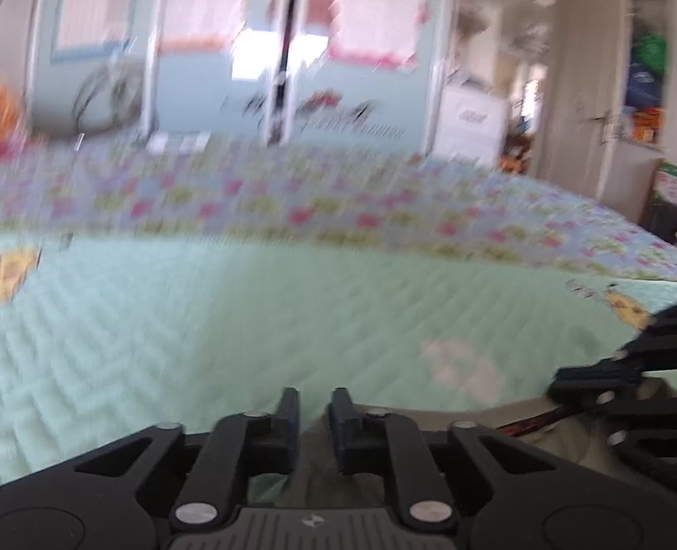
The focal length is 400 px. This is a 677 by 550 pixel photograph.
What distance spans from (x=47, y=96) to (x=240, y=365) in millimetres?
2063

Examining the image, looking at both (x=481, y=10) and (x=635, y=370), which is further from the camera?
(x=481, y=10)

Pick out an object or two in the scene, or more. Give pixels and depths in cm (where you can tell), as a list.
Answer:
- frog-and-heart patterned sheet [319,204]
- sliding-door wardrobe [233,45]: 158.9 cm
- open doorway [523,97]: 259.1 cm

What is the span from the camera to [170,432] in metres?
0.09

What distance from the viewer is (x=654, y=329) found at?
0.16m

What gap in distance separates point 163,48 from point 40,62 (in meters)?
0.67

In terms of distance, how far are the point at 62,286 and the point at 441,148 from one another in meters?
2.00

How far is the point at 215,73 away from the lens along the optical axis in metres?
1.62

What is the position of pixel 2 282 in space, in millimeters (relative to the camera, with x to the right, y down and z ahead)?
(-236, 1, 207)

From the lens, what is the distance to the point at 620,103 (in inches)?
70.58

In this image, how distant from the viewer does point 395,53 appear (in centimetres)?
173.0

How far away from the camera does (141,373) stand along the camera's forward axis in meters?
0.17

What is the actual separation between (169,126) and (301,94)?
0.64 m

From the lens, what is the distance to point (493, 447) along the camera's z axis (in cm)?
8.5

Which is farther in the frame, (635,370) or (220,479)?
(635,370)

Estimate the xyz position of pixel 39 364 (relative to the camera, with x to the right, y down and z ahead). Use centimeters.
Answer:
(-14.8, 4.2, 15.3)

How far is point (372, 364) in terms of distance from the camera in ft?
0.69

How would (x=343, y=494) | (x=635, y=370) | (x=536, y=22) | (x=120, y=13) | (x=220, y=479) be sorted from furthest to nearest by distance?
(x=536, y=22) → (x=120, y=13) → (x=635, y=370) → (x=343, y=494) → (x=220, y=479)
